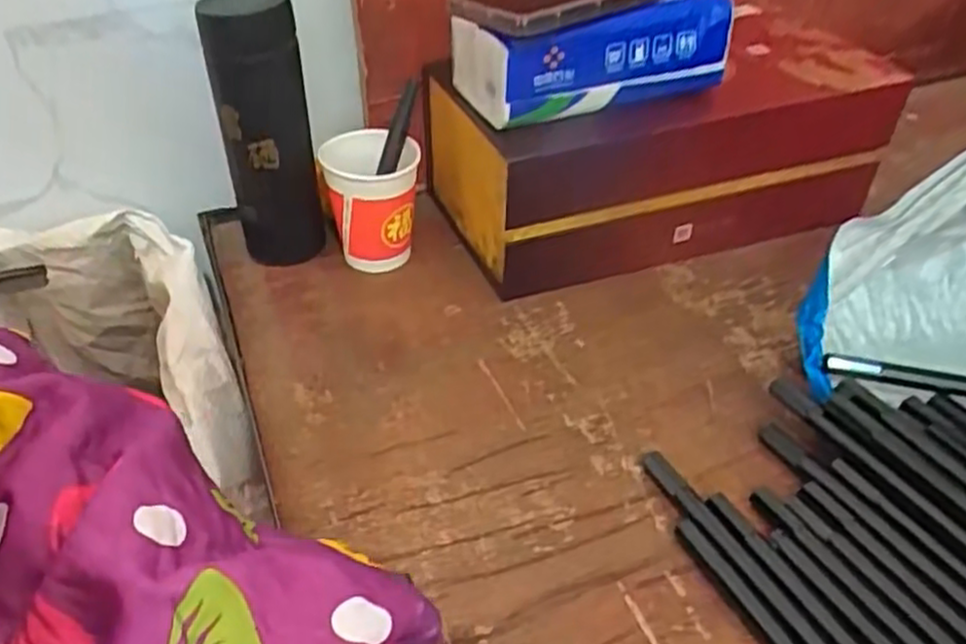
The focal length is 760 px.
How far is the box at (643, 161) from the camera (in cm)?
58.0
